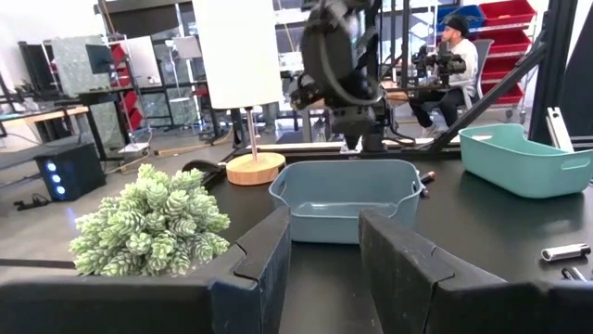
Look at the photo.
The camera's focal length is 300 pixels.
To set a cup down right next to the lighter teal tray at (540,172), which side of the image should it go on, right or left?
right
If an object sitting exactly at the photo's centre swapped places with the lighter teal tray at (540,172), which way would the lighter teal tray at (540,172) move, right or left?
left
